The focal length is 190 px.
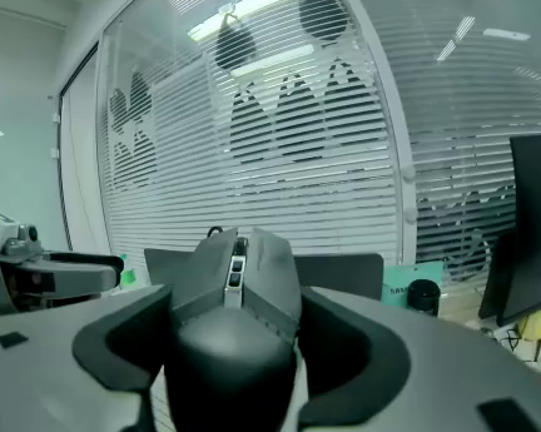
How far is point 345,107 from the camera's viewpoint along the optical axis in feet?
1.431

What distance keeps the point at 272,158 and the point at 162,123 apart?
487mm

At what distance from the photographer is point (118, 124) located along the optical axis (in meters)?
0.699

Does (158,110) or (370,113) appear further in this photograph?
(158,110)

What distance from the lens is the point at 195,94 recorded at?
0.552 m

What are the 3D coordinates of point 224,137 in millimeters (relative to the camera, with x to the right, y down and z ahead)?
(-142, -251, 553)

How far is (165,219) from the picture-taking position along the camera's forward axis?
0.675 meters

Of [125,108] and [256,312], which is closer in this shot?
[256,312]

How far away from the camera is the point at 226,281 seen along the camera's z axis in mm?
97

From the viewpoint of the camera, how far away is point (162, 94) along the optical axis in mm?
591

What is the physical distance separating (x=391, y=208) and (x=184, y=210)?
63.9 cm

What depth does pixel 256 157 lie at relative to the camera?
53.6 cm

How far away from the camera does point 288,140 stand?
0.502m

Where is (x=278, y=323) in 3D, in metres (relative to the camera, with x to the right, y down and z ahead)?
(0.005, 0.052, 0.088)

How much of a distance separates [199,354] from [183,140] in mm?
683

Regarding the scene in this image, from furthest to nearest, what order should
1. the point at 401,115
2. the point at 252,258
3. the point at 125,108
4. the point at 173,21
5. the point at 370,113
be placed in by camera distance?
1. the point at 125,108
2. the point at 173,21
3. the point at 370,113
4. the point at 401,115
5. the point at 252,258

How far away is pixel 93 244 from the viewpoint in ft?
4.813

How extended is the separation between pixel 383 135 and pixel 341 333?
1.592 feet

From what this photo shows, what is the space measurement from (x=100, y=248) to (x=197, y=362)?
2.314 metres

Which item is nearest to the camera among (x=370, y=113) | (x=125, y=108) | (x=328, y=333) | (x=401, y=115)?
(x=328, y=333)

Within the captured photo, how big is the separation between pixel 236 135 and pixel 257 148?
8.4 cm

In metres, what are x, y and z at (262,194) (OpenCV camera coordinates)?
(-0.023, -0.061, 0.544)

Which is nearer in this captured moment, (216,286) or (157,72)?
(216,286)
